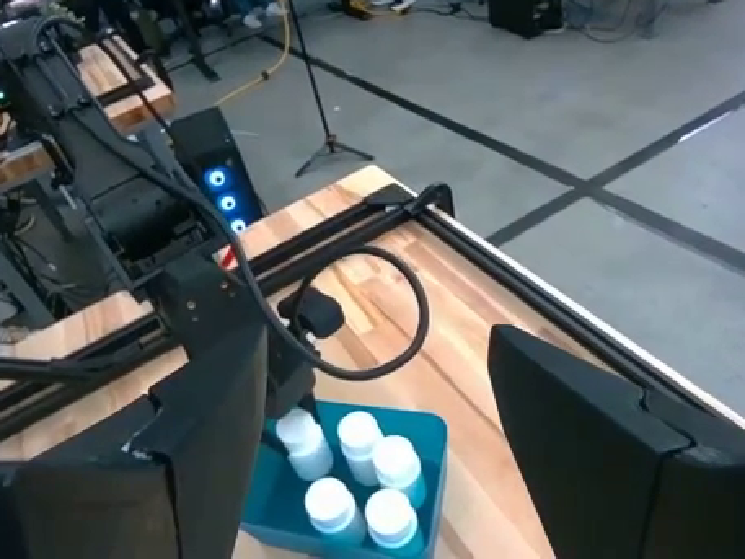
Q: TCP to the white bottle cap at pixel (330, 499), side/vertical/depth components? (in cm) A rough figure will do.
A: Travel 2 cm to the left, 28 cm down and 24 cm forward.
